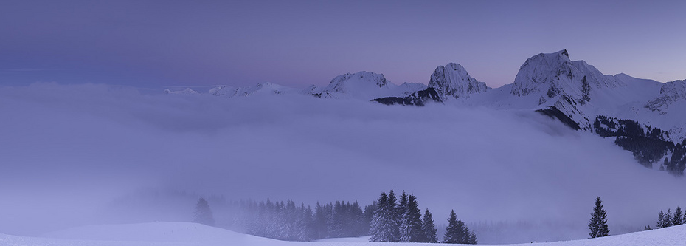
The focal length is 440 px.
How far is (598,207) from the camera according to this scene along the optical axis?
6143 centimetres

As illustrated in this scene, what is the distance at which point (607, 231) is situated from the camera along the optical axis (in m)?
61.1

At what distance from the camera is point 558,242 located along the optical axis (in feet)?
90.5

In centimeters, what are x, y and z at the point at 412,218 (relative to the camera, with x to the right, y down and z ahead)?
(1073, 1413, 6385)

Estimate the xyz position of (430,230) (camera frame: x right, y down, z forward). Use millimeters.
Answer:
(14301, 17020, 68078)

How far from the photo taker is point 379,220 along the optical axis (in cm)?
6443

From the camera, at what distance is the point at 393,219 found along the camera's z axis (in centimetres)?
6366

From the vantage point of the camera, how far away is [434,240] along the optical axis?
68.3m

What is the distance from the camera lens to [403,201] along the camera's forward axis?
217 ft

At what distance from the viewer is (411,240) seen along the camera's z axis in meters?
62.2

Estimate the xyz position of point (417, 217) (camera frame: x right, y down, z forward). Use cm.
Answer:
(1167, 1437, 6537)

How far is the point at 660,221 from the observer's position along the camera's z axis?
67.8 m
